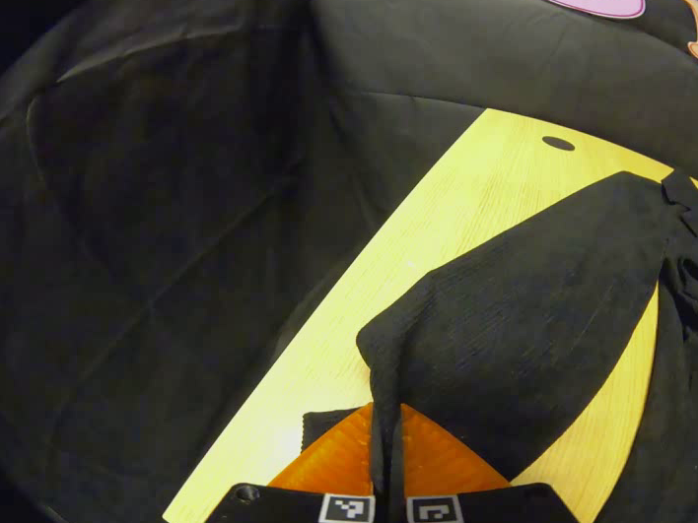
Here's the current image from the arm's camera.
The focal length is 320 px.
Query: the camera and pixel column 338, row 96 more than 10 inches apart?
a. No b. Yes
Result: b
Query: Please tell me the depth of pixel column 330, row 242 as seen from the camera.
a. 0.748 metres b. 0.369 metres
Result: a
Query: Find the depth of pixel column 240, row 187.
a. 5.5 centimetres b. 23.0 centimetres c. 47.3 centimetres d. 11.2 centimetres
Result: c
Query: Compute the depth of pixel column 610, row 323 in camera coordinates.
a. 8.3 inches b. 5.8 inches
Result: b
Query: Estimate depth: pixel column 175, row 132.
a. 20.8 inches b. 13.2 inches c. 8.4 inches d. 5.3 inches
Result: b
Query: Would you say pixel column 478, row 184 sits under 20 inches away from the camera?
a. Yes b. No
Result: a
